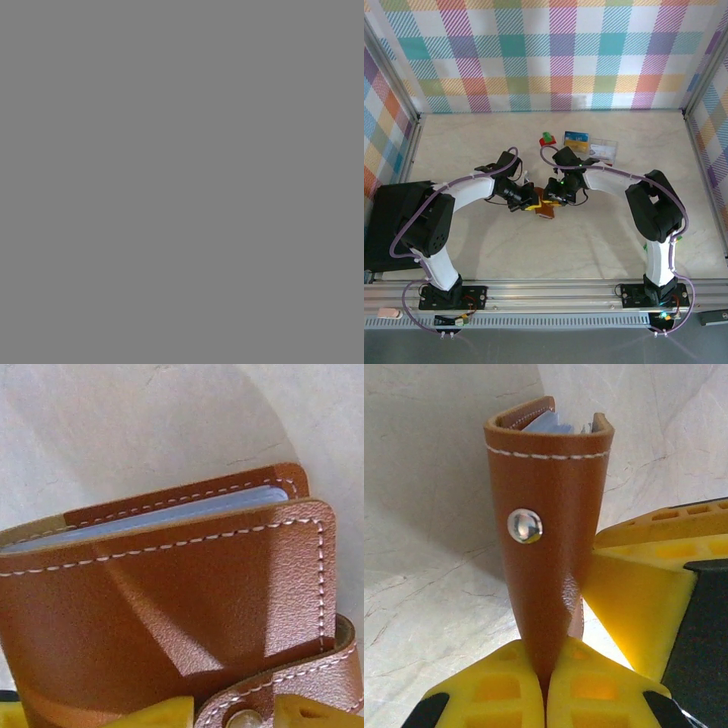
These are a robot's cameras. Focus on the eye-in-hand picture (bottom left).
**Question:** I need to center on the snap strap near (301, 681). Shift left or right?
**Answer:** right

